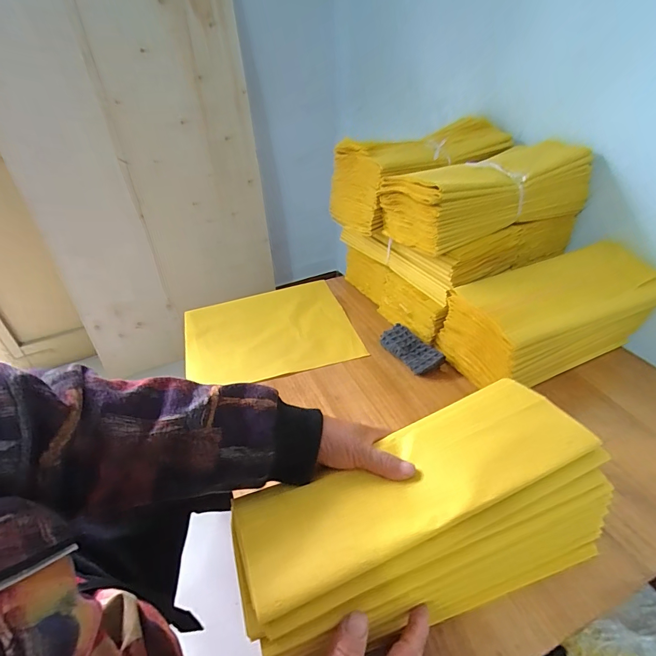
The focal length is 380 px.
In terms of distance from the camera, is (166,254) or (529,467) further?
(166,254)

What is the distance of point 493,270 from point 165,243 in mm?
886

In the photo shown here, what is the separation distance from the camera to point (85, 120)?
2.950 ft

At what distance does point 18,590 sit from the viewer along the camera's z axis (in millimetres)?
192

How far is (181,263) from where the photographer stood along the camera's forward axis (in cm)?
112.6

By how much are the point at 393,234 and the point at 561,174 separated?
0.895 feet

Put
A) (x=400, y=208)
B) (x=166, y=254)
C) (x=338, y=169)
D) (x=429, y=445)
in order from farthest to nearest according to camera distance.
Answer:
(x=166, y=254), (x=338, y=169), (x=400, y=208), (x=429, y=445)

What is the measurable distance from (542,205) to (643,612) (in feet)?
2.614

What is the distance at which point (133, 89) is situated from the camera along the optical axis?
908 mm

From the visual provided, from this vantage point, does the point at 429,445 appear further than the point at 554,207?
No

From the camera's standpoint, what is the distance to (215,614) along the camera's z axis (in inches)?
28.79

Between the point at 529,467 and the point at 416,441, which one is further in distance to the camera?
the point at 416,441

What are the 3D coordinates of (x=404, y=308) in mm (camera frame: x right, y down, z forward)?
(138, -35, 677)

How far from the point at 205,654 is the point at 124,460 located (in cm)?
63.8

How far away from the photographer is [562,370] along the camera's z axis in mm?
580

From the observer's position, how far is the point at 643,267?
55.3 cm

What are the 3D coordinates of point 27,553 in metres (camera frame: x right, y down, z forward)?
(-0.164, 0.123, 0.206)

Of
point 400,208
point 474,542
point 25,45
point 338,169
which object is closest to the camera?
point 474,542

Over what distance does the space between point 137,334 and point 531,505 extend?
3.699ft

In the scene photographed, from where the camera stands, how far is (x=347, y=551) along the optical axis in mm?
277

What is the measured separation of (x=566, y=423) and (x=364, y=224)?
438 mm

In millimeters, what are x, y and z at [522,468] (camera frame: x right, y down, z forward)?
(167, 120, 323)

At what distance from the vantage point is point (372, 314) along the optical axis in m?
0.728
